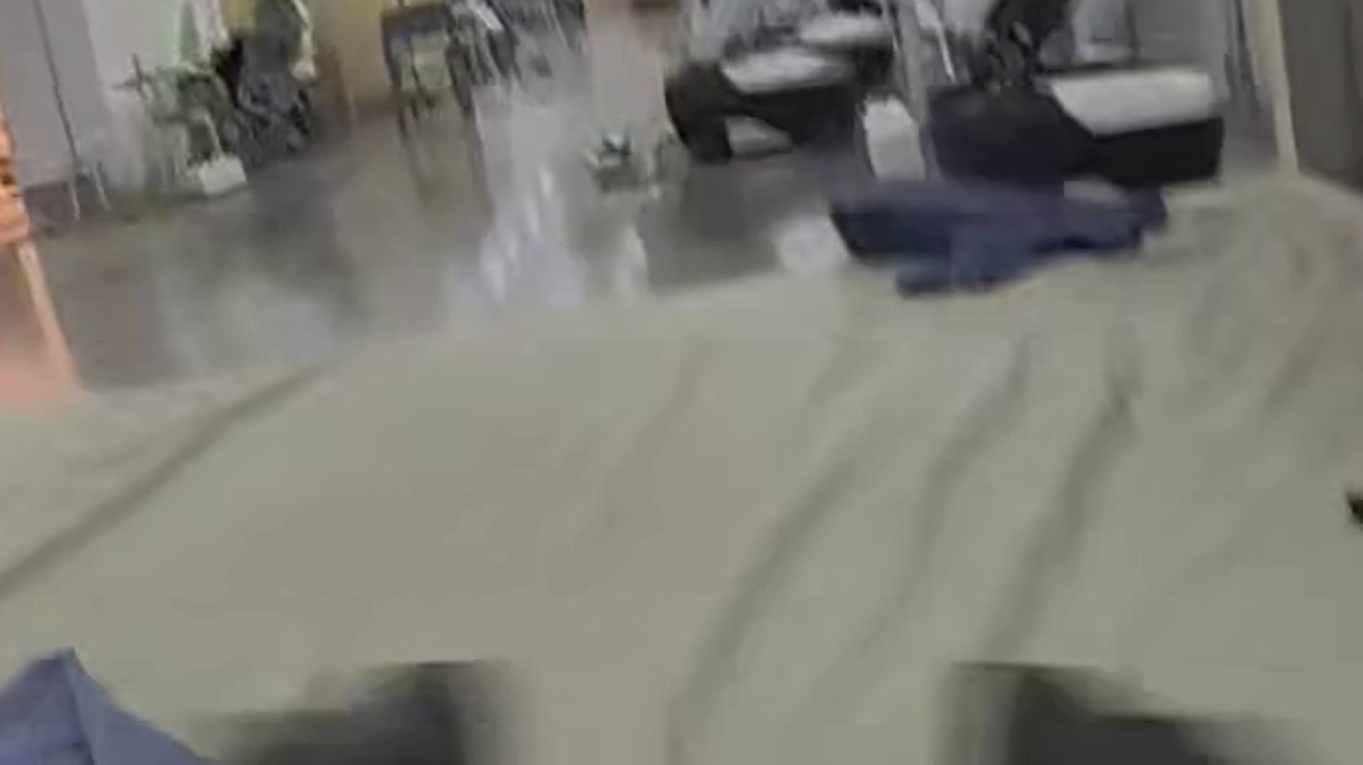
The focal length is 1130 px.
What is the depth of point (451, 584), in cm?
64.5
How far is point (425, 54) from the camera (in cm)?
716.9
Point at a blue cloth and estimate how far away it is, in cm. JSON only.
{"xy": [935, 230], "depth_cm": 113.0}
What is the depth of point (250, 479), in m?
0.853
